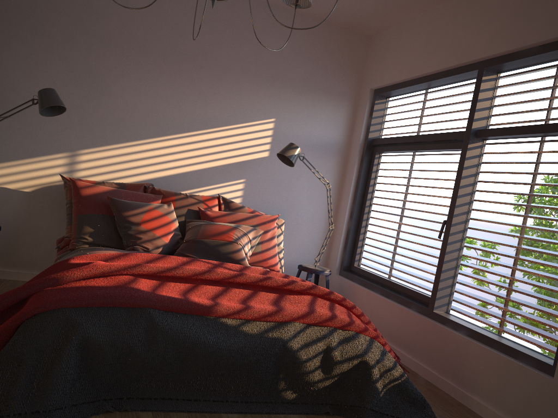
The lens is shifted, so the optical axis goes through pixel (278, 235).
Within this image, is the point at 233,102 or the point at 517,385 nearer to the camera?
the point at 517,385

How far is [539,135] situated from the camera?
3086 mm

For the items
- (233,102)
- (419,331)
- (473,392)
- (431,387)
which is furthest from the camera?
(233,102)

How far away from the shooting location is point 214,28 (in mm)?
4475

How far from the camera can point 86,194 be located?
12.3ft

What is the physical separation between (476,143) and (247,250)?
1.91 metres

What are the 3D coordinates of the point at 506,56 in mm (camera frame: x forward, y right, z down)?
(3302, 1557, -1228)

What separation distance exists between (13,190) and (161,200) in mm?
1238

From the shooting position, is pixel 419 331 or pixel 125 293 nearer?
pixel 125 293

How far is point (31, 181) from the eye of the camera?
13.6 ft

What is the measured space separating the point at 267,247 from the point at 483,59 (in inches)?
86.2

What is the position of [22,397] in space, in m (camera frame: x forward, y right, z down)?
(2.01, -1.07, 0.68)

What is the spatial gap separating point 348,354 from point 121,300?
126 centimetres

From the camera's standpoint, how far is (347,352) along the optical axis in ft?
8.88

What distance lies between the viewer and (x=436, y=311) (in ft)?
12.0

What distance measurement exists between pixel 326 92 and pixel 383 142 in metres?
0.81

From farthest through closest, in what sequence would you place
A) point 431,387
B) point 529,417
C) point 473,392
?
1. point 431,387
2. point 473,392
3. point 529,417

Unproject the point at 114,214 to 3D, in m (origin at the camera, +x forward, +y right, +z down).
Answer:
(3.69, -1.26, -0.16)

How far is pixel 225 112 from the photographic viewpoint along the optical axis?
4619mm

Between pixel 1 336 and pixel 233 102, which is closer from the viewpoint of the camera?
pixel 1 336

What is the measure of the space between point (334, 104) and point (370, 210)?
1.16 meters

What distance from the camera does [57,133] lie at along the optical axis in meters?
4.15

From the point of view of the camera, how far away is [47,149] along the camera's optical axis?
4144mm
